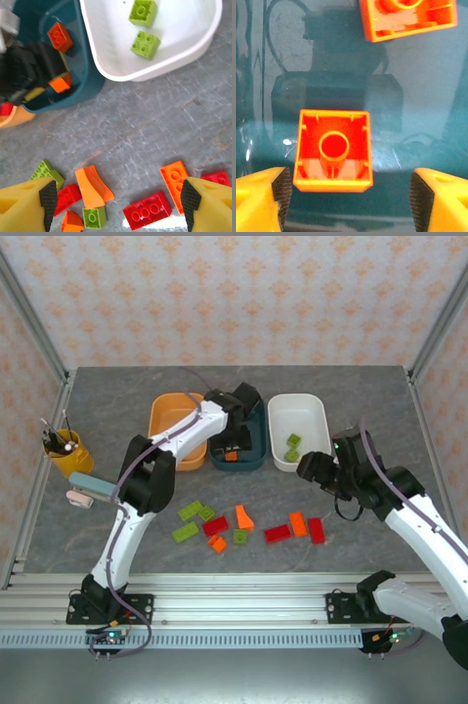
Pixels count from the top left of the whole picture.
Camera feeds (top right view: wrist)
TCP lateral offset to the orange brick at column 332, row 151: left: 0.8 centimetres
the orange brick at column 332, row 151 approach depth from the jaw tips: 1.4 centimetres
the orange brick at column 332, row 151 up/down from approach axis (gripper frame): up: 0.2 centimetres
